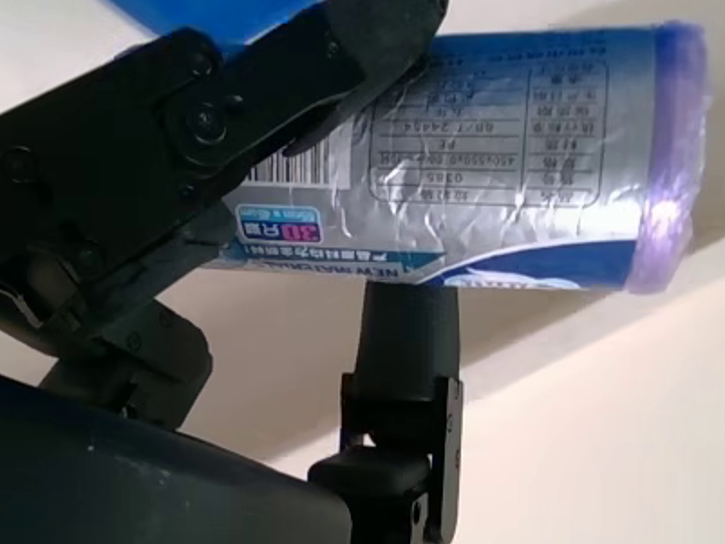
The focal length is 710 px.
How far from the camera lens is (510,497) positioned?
2.567ft

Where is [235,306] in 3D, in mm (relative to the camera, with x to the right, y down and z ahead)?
(-133, 36, 733)

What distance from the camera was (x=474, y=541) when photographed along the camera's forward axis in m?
0.780

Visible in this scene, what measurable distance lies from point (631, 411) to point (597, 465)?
7.1 centimetres

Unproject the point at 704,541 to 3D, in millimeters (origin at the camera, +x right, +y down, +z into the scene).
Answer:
(402, 319, 852)

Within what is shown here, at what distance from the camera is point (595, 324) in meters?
0.688

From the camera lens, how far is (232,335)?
73.5 cm

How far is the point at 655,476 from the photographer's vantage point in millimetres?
824

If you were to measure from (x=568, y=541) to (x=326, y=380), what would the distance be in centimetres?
33.5

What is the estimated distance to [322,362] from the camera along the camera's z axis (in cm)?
75.8

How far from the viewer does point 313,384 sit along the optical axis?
75.8cm

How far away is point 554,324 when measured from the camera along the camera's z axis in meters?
0.678

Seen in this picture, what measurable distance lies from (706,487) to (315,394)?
47.1 centimetres

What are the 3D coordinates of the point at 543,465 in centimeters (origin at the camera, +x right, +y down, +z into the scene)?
(19.7, 21.3, 78.6)

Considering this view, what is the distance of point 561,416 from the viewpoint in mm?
785
